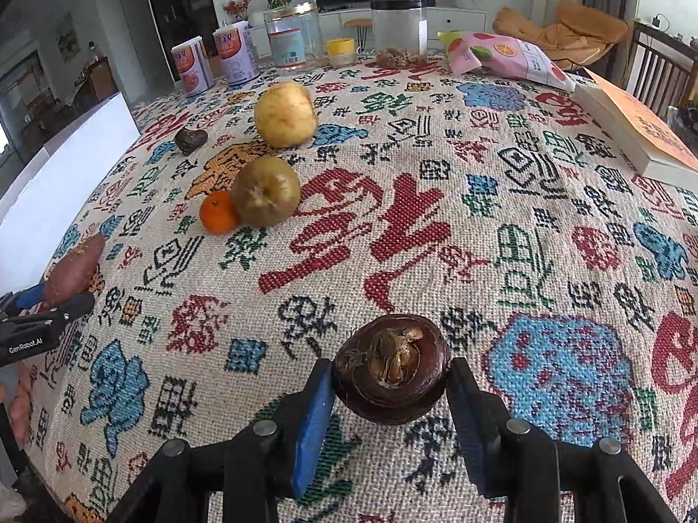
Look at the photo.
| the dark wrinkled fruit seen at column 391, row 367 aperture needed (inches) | 1.6 |
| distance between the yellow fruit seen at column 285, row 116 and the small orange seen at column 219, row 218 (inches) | 4.1 |
